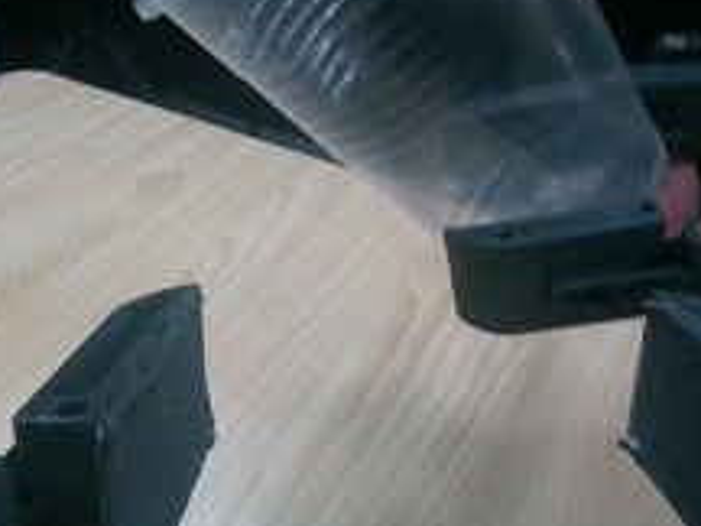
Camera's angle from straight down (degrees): 54
